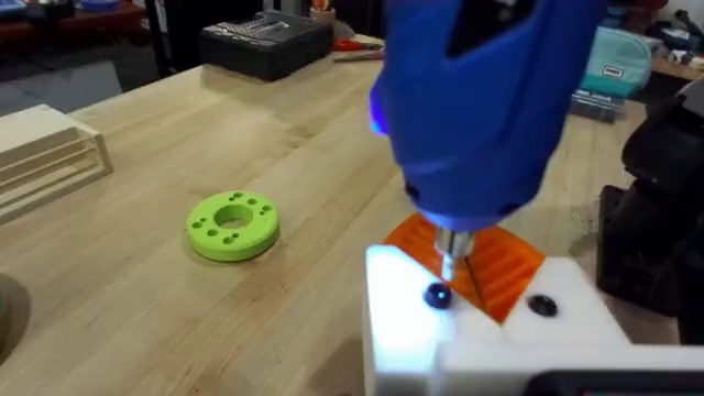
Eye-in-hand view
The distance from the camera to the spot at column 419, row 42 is 0.08 meters.
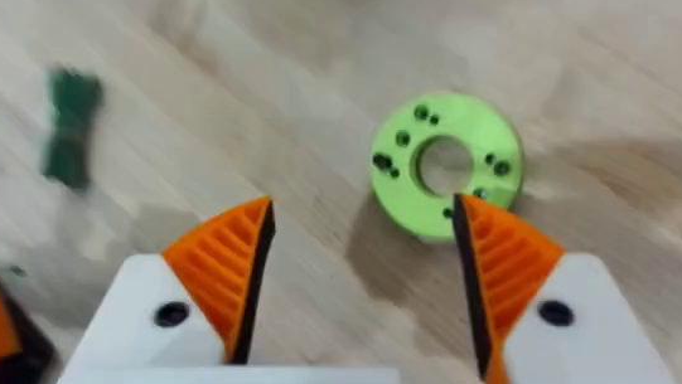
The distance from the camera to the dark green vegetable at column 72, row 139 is 0.39 meters.
